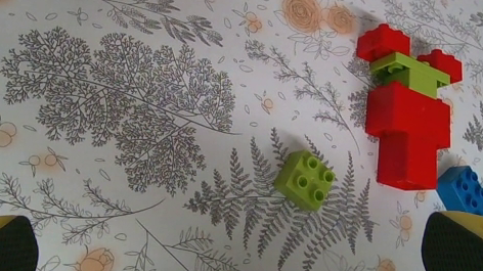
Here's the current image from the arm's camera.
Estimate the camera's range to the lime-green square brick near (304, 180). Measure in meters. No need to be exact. 0.28 m
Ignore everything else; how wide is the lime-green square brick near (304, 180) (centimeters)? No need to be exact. 4 cm
